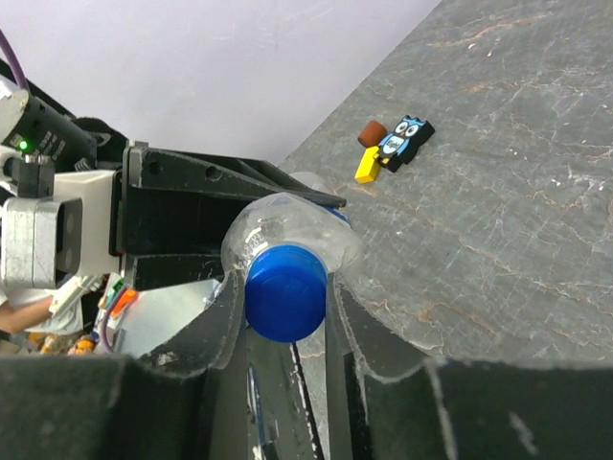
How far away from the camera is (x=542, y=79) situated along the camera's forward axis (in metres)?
0.415

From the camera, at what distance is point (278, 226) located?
174mm

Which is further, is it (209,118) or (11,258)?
(209,118)

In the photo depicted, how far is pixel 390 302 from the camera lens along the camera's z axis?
0.390 m

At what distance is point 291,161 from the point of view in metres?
0.741

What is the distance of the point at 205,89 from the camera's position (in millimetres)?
748

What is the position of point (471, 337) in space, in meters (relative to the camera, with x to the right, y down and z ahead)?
(0.124, 0.081, 0.314)

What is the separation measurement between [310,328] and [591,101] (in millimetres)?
360

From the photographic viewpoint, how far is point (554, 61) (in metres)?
0.418

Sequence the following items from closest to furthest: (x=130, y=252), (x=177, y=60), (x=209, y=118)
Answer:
(x=130, y=252), (x=177, y=60), (x=209, y=118)

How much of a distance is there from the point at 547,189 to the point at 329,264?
0.258 metres

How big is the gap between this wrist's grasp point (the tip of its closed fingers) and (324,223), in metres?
0.040

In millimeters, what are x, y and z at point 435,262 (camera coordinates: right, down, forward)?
(117, 29, 381)

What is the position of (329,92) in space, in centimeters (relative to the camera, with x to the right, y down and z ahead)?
(4.3, -26.4, 79.9)

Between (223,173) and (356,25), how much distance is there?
62.4 centimetres

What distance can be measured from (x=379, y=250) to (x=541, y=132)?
0.608 feet

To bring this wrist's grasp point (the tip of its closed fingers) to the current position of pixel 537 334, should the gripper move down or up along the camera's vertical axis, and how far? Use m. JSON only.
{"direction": "down", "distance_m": 0.054}

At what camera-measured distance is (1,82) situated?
1.429 ft

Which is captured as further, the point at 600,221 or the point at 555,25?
the point at 555,25

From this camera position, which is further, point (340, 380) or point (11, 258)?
point (11, 258)

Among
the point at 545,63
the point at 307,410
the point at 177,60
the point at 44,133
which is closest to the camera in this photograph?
the point at 44,133

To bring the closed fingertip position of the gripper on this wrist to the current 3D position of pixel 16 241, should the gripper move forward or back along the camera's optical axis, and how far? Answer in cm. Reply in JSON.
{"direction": "forward", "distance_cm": 3.0}

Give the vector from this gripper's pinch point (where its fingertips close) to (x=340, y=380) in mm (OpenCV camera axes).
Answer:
(13, 14, -63)

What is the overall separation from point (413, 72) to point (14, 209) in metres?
0.561

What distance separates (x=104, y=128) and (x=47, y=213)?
0.630 ft

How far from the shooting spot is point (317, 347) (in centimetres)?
42.4

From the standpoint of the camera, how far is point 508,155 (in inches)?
15.35
